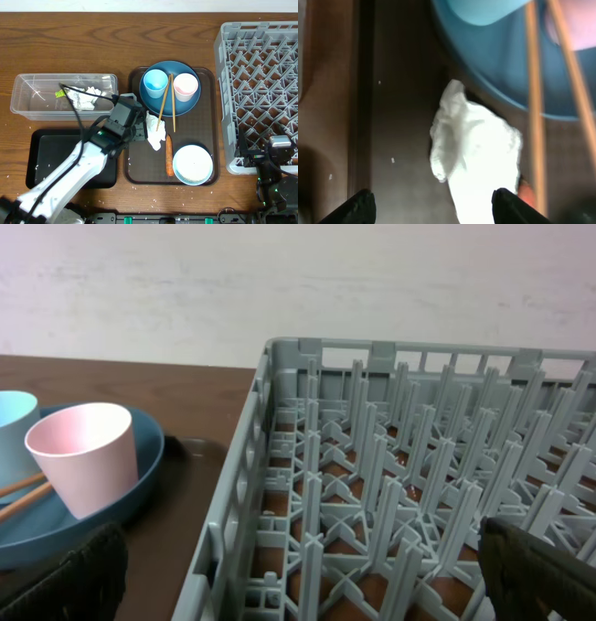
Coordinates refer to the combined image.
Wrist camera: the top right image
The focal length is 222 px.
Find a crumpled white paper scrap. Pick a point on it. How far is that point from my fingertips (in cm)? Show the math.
Where the fingertips would meet: at (430, 200), depth ~ 9.5 cm
Crumpled white paper scrap: at (480, 161), depth ~ 15.9 cm
Forward = object depth - fingertip depth = 15.9 - 9.5 = 6.4 cm
Right of the fingertips ~ 3.5 cm
Down from the fingertips ~ -0.5 cm
Total distance = sqrt(forward**2 + right**2 + down**2) = sqrt(6.4**2 + 3.5**2 + (-0.5)**2) = 7.3 cm
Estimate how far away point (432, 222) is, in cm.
17.5
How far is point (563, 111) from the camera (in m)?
0.161
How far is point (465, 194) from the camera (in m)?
0.154
